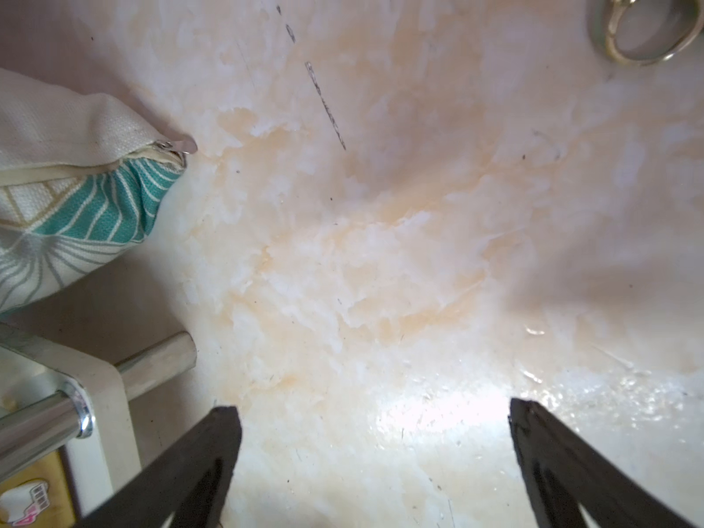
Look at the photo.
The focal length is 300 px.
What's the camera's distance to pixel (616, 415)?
113mm
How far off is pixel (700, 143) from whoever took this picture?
87mm
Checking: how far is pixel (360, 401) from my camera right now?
170mm
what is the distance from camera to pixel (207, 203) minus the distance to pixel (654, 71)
104mm
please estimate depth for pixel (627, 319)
105mm
